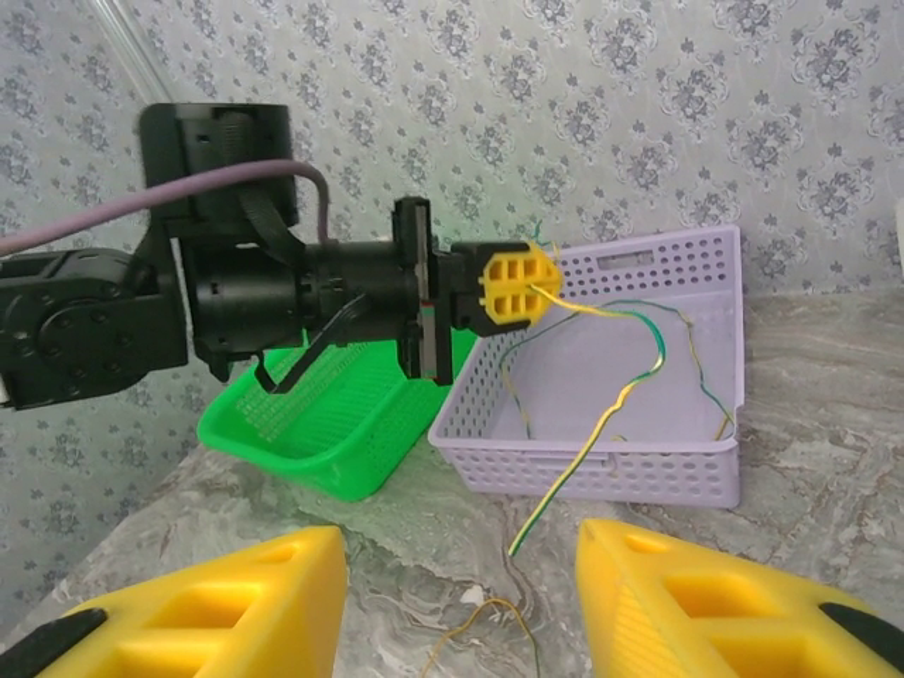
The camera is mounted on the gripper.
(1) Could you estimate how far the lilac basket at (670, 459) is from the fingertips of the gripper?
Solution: 344 millimetres
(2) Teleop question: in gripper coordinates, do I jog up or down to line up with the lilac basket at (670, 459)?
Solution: down
